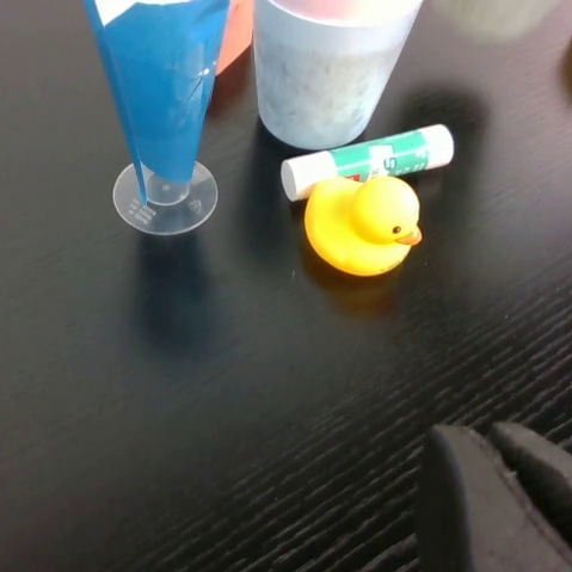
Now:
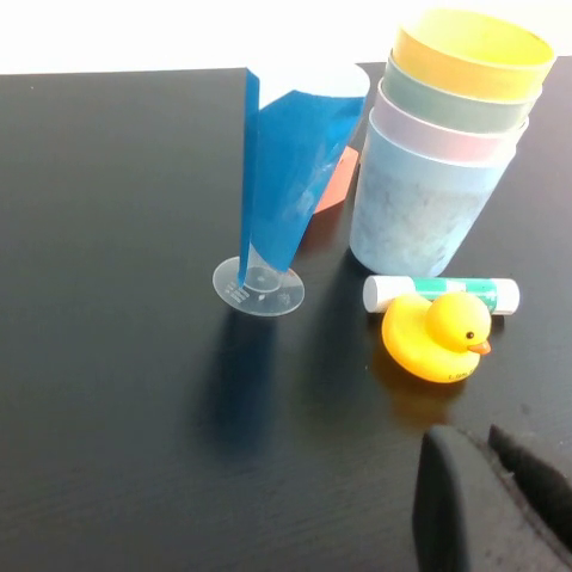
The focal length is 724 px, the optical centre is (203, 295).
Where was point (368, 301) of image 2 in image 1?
[288, 188]
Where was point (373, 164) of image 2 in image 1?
[263, 29]
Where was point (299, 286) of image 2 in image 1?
[210, 183]
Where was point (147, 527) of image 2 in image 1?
[88, 531]
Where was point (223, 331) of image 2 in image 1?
[138, 263]
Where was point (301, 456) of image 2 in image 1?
[236, 404]
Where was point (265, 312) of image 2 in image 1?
[178, 229]
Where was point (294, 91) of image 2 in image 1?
[138, 4]
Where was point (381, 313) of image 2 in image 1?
[303, 201]
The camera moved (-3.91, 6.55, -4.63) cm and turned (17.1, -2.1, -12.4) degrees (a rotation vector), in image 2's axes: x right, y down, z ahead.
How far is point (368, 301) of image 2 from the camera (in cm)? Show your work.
Match in image 1: (288, 188)
Lens distortion: small
Corrected for the turn = (288, 188) rotated by (-17.1, 2.1, 12.4) degrees = (313, 428)
Shift in y = 428 - 301 = 127 px
Pixels from centre = 428 - 295 = 133 px
Depth = (focal length * move down - pixels from centre * move ahead) / shift = (724 * 6.55 - 133 * (-4.63)) / 127 = (4742.2 - (-615.79)) / 127 = 5357.99 / 127 = 42.2 cm
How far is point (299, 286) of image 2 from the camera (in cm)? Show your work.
Match in image 1: (210, 183)
Lens distortion: small
Corrected for the turn = (210, 183) rotated by (-17.1, 2.1, 12.4) degrees = (237, 406)
Shift in y = 406 - 286 = 120 px
Pixels from centre = 406 - 295 = 111 px
Depth = (focal length * move down - pixels from centre * move ahead) / shift = (724 * 6.55 - 111 * (-4.63)) / 120 = (4742.2 - (-513.93)) / 120 = 5256.13 / 120 = 43.8 cm
